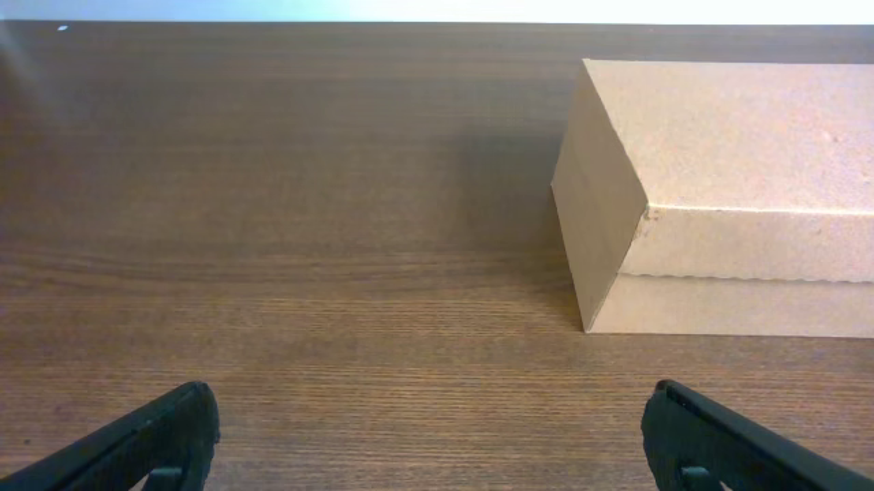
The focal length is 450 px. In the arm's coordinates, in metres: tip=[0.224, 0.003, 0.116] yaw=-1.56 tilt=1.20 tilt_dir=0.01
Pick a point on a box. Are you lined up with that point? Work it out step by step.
Box: at (714, 179)
Spot straight below the gripper: below the image
Offset right in the image ≈ 0.120 m
Offset up in the image ≈ 0.112 m
Image right, in the arm's axes = (cos(yaw), sin(yaw)) = (cos(-1.56), sin(-1.56)) = (0.011, -1.000)
Image up, in the arm's axes = (-sin(yaw), cos(yaw)) = (1.000, 0.011)
Move = offset right * image right + offset up * image up = 0.120 * (0.011, -1.000) + 0.112 * (1.000, 0.011) = (0.113, -0.119) m
Target = tip + move = (0.224, 0.003) + (0.113, -0.119) = (0.337, -0.116) m
Distance to move = sqrt(0.113^2 + (-0.119)^2) = 0.164 m
Lined up (within 0.02 m)? 0.164 >= 0.02, so no
